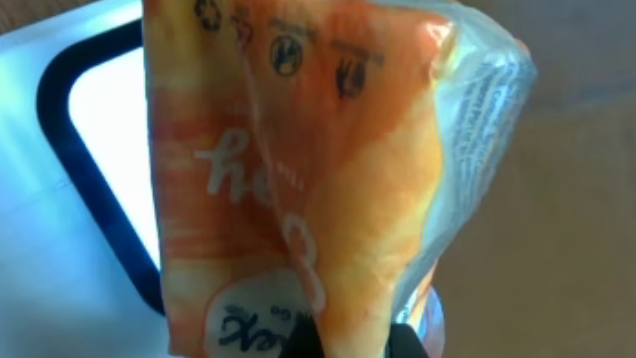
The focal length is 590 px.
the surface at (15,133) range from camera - 0.134 m.
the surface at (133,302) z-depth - 0.147 m.
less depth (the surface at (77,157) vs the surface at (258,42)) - The surface at (258,42).
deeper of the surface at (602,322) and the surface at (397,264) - The surface at (602,322).
